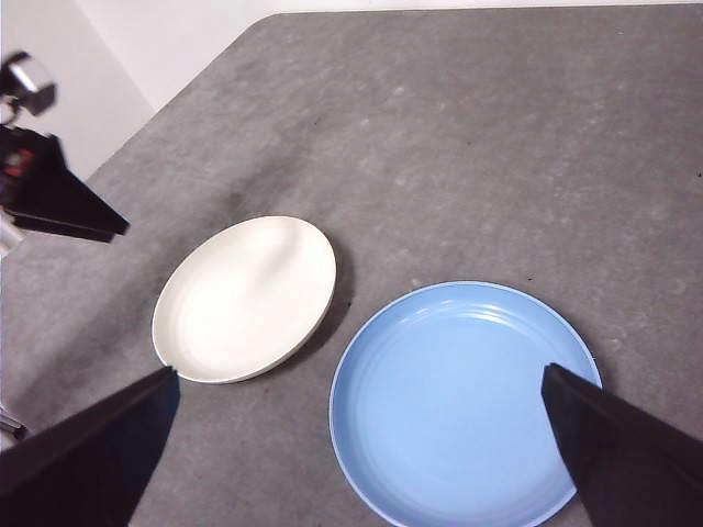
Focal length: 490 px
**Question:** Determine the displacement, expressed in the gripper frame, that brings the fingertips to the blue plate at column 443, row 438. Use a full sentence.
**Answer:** The gripper-frame move from the fingertips to the blue plate at column 443, row 438 is 6.1 cm to the right, 18.6 cm down and 19.4 cm forward.

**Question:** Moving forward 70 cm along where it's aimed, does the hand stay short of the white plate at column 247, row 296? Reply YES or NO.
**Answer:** NO

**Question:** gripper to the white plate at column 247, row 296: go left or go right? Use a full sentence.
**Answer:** Relative to the gripper, the white plate at column 247, row 296 is on the left.

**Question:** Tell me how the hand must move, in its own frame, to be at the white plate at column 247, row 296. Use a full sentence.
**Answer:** The hand-frame displacement from the fingertips to the white plate at column 247, row 296 is 11.9 cm to the left, 15.1 cm down and 36.9 cm forward.

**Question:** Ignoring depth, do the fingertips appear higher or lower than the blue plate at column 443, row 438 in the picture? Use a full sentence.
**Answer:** In the picture, the fingertips appear higher than the blue plate at column 443, row 438.

